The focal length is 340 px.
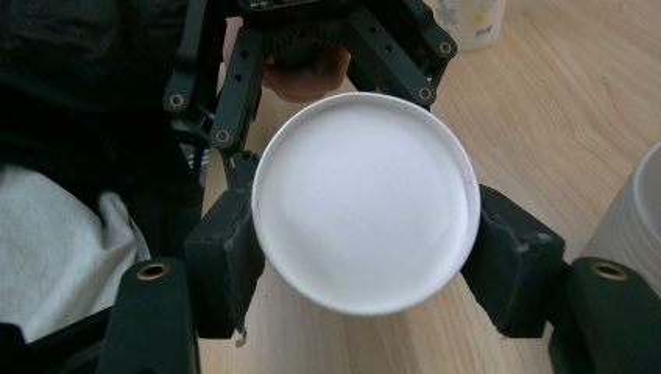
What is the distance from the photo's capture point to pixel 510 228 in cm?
7.4

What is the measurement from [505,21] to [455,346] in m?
0.311

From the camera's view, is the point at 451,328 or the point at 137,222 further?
the point at 137,222

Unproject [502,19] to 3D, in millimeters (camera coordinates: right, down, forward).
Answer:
(160, -154, 310)

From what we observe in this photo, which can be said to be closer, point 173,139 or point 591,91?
point 591,91

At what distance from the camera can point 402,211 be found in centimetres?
8.3

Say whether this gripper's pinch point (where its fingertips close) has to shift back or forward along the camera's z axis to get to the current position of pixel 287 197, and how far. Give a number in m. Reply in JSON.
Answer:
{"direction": "back", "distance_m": 0.028}

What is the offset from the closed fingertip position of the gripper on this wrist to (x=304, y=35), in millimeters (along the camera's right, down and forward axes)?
(-20, -74, 38)

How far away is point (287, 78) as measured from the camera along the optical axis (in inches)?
7.17

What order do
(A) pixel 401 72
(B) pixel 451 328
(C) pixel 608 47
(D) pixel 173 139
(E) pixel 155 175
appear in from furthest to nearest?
(D) pixel 173 139 > (E) pixel 155 175 > (C) pixel 608 47 > (B) pixel 451 328 > (A) pixel 401 72

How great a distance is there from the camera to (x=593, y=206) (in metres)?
0.208

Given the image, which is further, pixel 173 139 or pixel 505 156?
pixel 173 139

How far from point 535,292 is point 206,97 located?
0.129m

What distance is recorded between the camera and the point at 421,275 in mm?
80

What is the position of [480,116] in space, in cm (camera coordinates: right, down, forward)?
(12.3, -5.8, 27.6)

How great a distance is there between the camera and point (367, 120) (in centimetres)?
8.5

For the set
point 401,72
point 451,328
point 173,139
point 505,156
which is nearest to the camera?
point 401,72

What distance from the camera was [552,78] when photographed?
0.900 ft

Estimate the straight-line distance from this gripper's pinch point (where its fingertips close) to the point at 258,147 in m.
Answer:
0.249

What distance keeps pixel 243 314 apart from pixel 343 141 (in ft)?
0.157

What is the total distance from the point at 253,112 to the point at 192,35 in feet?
0.122

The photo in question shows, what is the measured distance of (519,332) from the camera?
75 millimetres

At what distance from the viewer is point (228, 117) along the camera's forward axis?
131mm

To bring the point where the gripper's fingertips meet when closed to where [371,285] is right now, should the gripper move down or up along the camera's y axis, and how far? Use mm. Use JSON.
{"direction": "down", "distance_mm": 17}

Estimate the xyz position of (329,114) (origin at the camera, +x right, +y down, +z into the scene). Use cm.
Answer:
(0.0, -1.8, 8.6)

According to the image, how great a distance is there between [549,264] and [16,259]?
33.0 cm

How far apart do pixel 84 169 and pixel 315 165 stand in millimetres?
350
